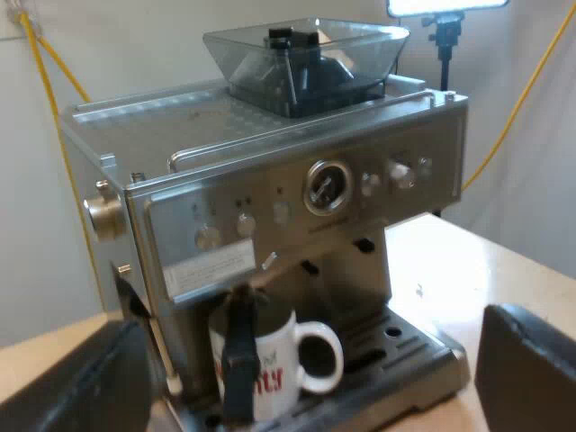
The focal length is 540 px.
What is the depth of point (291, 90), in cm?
44.6
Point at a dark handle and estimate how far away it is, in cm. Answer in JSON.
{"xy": [238, 351], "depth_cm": 38.5}
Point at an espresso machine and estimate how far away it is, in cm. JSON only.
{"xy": [270, 207], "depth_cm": 40.3}
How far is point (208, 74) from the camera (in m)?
1.214
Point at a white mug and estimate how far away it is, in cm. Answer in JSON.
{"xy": [281, 364], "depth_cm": 49.2}
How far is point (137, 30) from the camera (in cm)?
111.9
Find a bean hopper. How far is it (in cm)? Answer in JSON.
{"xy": [301, 58], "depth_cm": 43.4}
